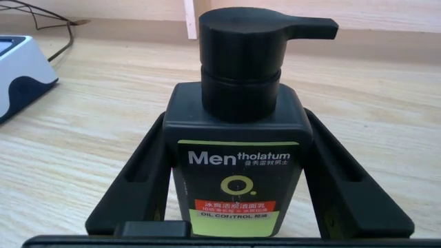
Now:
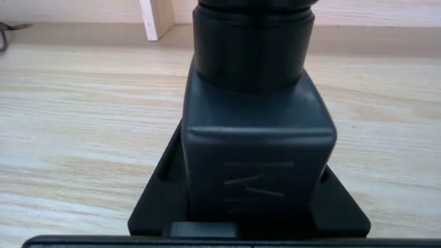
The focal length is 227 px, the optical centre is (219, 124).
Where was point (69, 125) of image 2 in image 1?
[130, 109]
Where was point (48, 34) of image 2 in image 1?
[104, 29]
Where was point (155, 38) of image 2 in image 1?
[195, 37]
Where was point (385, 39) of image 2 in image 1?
[413, 46]
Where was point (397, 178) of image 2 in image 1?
[396, 170]
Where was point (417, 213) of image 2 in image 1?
[407, 197]
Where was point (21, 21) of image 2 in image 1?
[79, 17]
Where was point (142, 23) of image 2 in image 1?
[184, 22]
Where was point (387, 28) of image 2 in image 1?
[417, 35]
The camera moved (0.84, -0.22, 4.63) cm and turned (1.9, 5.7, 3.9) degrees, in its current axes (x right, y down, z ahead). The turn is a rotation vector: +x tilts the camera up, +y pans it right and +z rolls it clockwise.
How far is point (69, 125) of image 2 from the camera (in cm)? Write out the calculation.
In image 1: (130, 109)
Lens distortion: small
Corrected for the turn = (130, 109) rotated by (-1.9, -5.7, -3.9) degrees = (102, 123)
Shift in x = 102 - 69 = 33 px
Pixels from centre = 102 - 219 = -117 px
Depth = (focal length * move right - pixels from centre * move ahead) / shift = (227 * 0.84 - (-117) * 4.63) / 33 = (190.68 - (-541.71)) / 33 = 732.39 / 33 = 22.2 cm
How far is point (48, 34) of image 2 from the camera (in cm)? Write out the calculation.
In image 1: (104, 29)
Lens distortion: small
Corrected for the turn = (104, 29) rotated by (-1.9, -5.7, -3.9) degrees = (69, 42)
Shift in x = 69 - 48 = 21 px
Pixels from centre = 69 - 219 = -150 px
Depth = (focal length * move right - pixels from centre * move ahead) / shift = (227 * 0.84 - (-150) * 4.63) / 21 = (190.68 - (-694.5)) / 21 = 885.18 / 21 = 42.2 cm
